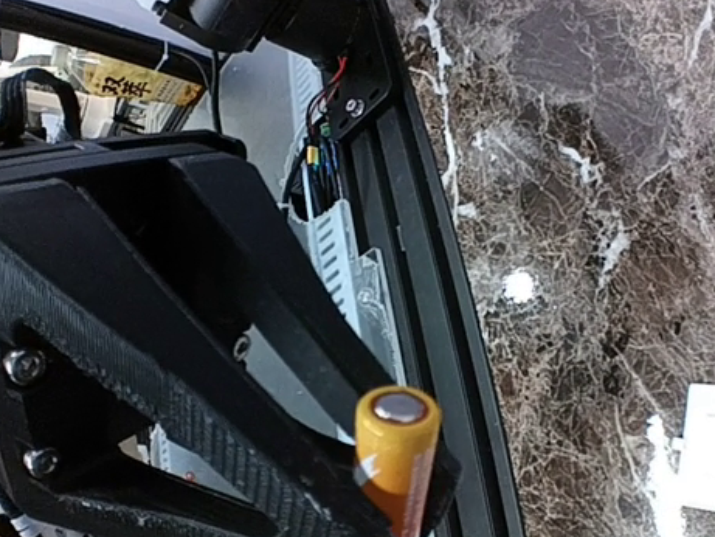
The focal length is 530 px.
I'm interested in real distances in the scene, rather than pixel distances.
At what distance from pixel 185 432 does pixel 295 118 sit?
1.400ft

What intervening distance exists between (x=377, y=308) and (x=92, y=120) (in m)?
1.059

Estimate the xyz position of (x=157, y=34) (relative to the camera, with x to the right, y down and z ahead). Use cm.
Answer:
(-26.0, -30.6, 61.6)

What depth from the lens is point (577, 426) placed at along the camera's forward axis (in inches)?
8.44

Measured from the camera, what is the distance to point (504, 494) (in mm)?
236

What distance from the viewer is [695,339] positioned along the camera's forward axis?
18.0cm

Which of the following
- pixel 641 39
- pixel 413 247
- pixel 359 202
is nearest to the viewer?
pixel 641 39

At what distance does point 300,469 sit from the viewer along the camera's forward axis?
2.52 inches

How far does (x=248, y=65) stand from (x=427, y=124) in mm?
339

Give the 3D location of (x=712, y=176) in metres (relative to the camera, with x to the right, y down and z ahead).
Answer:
(0.146, -0.041, 0.184)

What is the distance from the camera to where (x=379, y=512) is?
65 millimetres

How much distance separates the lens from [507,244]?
0.264 metres

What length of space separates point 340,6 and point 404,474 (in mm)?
388

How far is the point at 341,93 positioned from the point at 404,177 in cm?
10.6

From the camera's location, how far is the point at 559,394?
225mm

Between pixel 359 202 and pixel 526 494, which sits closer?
pixel 526 494

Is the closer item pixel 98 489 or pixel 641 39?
pixel 98 489

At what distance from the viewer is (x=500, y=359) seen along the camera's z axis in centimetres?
25.5

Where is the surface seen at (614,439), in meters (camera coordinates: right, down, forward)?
(0.109, 0.071, 0.199)

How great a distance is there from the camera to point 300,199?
1.390 feet

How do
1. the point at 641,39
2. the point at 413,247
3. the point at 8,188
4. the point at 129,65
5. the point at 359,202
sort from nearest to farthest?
the point at 8,188
the point at 641,39
the point at 413,247
the point at 359,202
the point at 129,65

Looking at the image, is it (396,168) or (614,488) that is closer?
(614,488)

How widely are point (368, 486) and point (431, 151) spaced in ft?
0.912
